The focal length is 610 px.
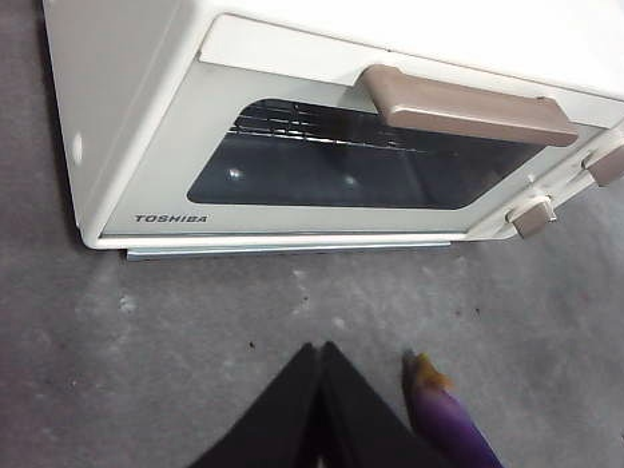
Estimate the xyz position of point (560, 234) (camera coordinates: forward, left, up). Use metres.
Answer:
(0.638, -0.262, -0.001)

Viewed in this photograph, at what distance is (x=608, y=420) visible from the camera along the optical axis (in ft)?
1.704

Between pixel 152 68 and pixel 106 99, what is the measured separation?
0.060 m

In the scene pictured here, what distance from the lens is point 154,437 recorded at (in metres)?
0.323

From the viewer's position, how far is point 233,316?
1.262ft

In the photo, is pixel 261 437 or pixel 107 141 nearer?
pixel 261 437

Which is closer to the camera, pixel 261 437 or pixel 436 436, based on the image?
pixel 261 437

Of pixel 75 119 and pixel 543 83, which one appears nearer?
pixel 543 83

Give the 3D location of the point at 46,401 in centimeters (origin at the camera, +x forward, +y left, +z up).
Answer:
(30.6, 13.1, -8.3)

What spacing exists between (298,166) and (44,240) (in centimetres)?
17.8

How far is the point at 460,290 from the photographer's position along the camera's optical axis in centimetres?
50.9

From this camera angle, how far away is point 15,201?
13.87 inches

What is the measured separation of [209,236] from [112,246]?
0.057m

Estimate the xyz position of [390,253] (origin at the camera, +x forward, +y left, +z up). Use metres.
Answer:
(0.491, -0.064, -0.016)

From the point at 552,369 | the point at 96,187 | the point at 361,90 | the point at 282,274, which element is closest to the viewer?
the point at 361,90

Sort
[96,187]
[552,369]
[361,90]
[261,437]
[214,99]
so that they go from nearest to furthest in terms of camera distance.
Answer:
[261,437]
[214,99]
[361,90]
[96,187]
[552,369]

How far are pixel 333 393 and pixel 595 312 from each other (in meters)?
0.568

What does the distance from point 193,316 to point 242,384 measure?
1.99 inches

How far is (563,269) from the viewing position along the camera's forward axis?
0.607m

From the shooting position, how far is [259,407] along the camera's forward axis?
0.095 meters

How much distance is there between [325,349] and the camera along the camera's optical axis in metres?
0.115

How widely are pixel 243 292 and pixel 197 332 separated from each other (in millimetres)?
45

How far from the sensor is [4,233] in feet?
1.114
